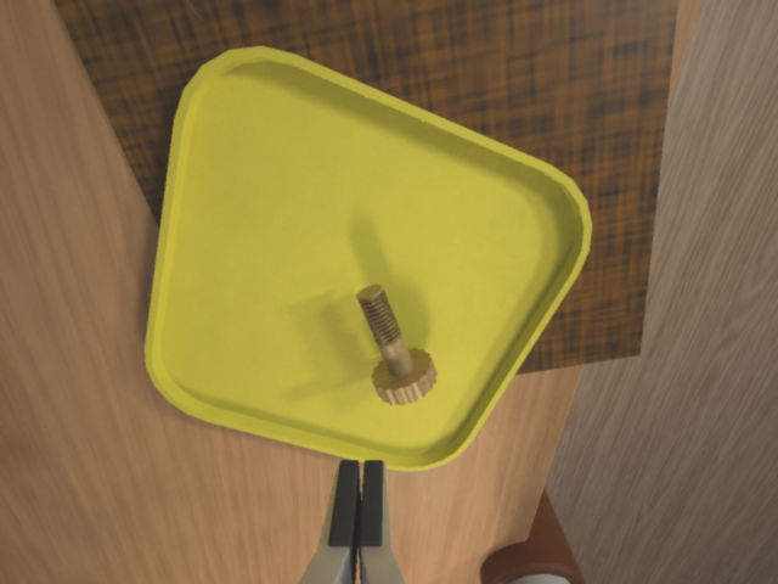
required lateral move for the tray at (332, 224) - left
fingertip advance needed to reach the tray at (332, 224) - 107 mm
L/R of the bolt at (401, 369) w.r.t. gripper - right
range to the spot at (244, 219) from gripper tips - 146 mm
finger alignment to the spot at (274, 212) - 53 mm left; 77 mm up
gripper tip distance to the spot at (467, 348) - 126 mm
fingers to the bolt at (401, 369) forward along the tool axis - 83 mm
